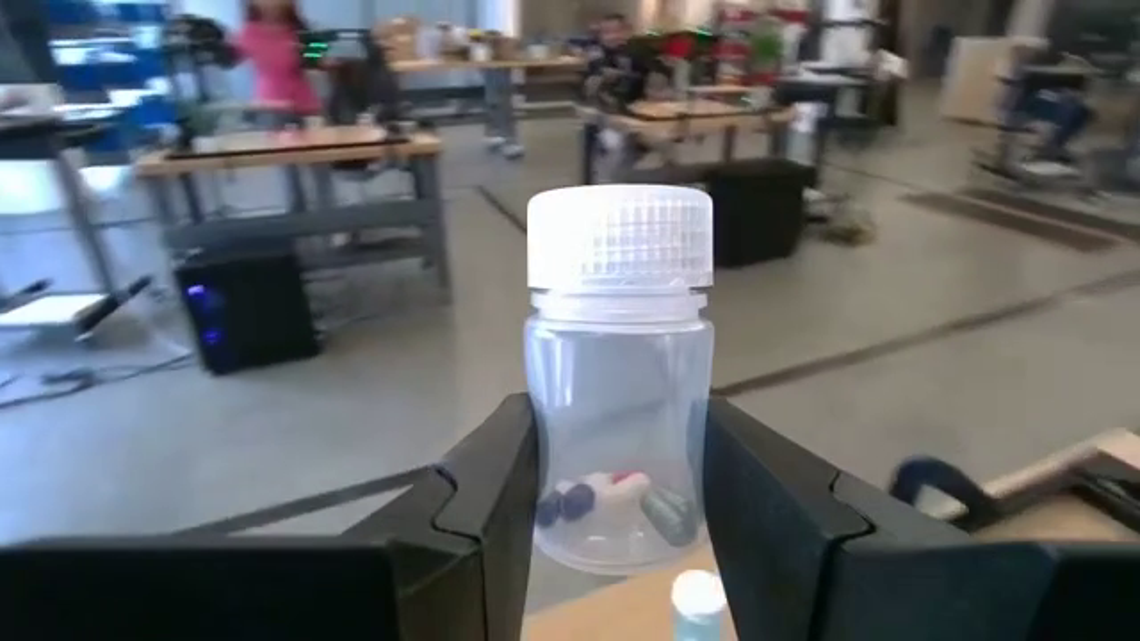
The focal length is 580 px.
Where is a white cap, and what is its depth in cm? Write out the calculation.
Position in the image: (618, 237)
Opposite edges: (528, 238), (711, 238)
Size in pixels = 711 - 528 = 183 px
True size ~ 3.1 cm
Distance from the camera = focal length * true size / size in pixels = 580 * 3.1 / 183 = 9.8 cm
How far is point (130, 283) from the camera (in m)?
2.98
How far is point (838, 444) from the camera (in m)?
2.01
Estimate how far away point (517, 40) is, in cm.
514.9
